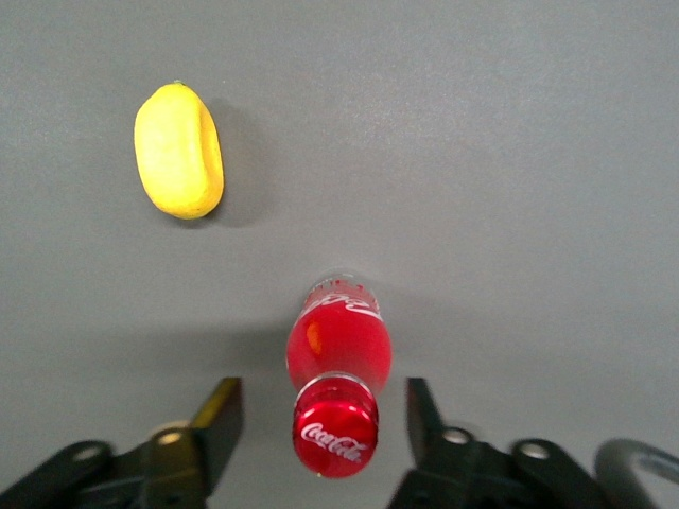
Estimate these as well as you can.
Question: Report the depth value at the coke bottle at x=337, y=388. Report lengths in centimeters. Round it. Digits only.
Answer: 12

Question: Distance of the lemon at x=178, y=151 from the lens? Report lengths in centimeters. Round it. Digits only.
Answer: 24

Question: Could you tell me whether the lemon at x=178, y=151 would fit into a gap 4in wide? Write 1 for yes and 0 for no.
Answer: 1

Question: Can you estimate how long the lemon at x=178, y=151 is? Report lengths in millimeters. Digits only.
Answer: 81

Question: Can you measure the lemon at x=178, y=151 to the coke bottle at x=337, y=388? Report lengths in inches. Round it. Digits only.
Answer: 7

